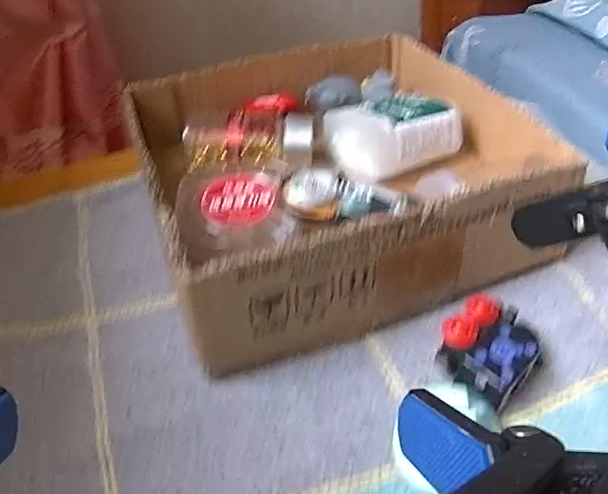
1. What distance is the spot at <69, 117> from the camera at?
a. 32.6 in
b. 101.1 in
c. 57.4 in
a
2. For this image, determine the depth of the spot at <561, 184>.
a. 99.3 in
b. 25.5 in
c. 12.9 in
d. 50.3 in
c
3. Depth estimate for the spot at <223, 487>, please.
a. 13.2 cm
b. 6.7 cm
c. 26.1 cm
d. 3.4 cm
c
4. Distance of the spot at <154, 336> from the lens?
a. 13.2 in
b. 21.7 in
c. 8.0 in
a
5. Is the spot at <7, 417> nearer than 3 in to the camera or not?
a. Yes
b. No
b
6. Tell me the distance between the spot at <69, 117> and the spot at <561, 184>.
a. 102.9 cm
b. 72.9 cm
b
